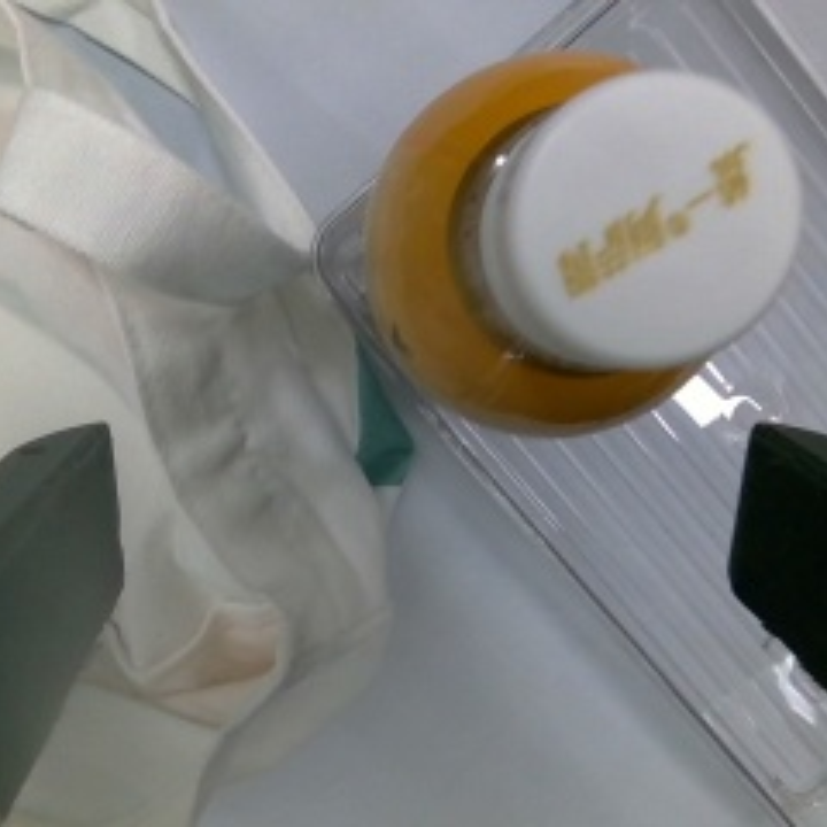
Would swinging the camera right bring the white cap located at [639, 215] closer to the middle of the image? yes
Suppose the right side of the image were blacked out. Would the white cap located at [639, 215] be hidden? yes
